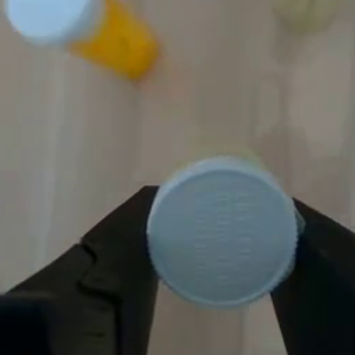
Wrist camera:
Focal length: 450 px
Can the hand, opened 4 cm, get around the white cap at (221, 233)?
yes
